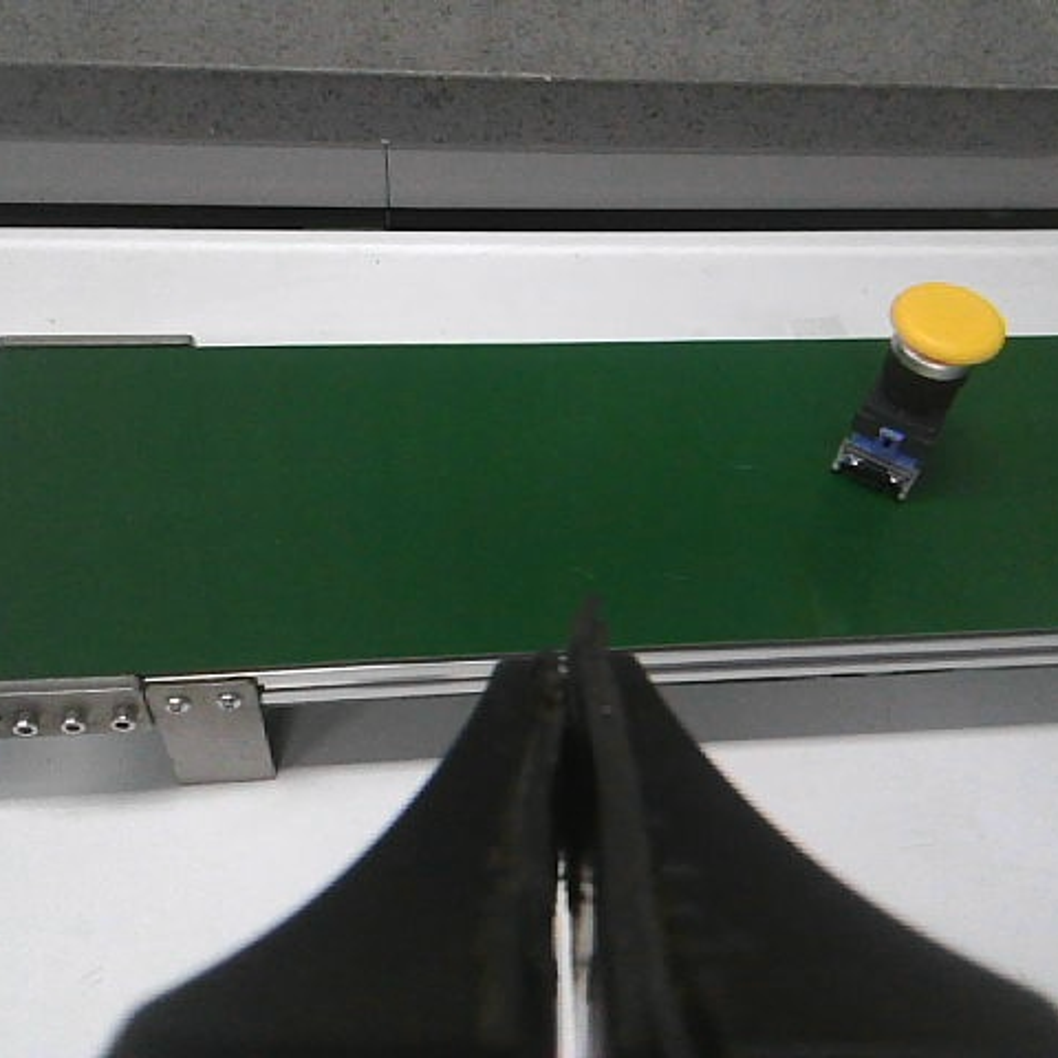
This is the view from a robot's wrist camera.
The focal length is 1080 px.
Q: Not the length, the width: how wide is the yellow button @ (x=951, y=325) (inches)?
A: 1.5 inches
